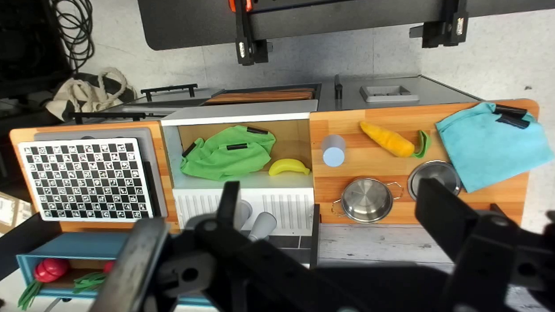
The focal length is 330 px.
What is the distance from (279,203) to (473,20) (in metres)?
0.88

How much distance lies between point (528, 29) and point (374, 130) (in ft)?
2.71

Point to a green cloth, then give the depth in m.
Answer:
[231, 153], 0.781 m

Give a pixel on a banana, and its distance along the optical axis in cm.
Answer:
(288, 166), 78.0 cm

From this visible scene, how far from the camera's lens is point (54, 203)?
31.03 inches

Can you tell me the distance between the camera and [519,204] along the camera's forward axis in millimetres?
621

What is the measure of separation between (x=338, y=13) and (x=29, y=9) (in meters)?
1.38

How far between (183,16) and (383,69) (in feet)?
2.67

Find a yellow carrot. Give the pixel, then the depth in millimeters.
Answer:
(388,140), 596 millimeters

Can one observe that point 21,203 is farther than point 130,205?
Yes

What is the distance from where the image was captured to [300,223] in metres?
0.74

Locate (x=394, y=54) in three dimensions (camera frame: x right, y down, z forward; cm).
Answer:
(39.4, -34.3, 110.5)

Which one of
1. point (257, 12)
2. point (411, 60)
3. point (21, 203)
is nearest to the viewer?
point (257, 12)

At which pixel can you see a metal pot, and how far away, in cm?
(366, 199), 68.0 cm

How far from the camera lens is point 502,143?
0.59m

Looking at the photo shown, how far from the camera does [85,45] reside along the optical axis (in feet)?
4.39

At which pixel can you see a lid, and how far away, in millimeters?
[428,171], 638 millimeters

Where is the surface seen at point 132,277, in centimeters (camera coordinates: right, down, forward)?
(-3.9, 3.3, 8.8)

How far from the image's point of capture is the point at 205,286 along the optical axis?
0.11m

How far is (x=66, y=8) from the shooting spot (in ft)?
4.26

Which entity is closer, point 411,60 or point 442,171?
point 442,171

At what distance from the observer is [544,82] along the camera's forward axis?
42.00 inches
